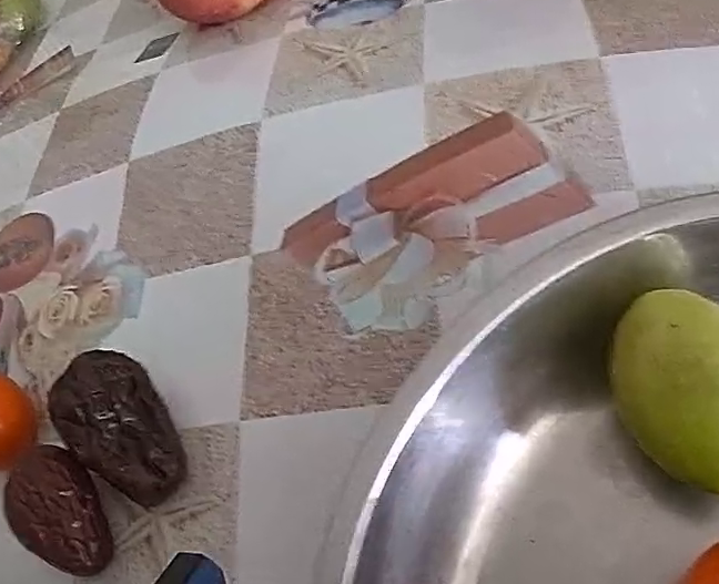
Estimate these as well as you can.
Estimate how far pixel [671, 321] lies from pixel [206, 410] in the physical scene. Measure in centimetres. Roughly is fine. Write numbers in words. Fifteen centimetres
Where along the depth axis is pixel [671, 321], counting from the camera? Measure in centimetres. Roughly is fine. Write numbers in words. Fifteen centimetres
Please verify whether the lens is less than 10 centimetres from pixel [362, 272]. True or false? False
Which of these is closer to the viewer: pixel [535, 92] or pixel [131, 41]? Pixel [535, 92]
More than 10 centimetres between the camera and pixel [539, 74]? True or false? True
What depth would a depth sensor at the camera report for pixel [206, 410]? Measure in centimetres. Roughly is fine. Write numbers in words. Twenty-two centimetres
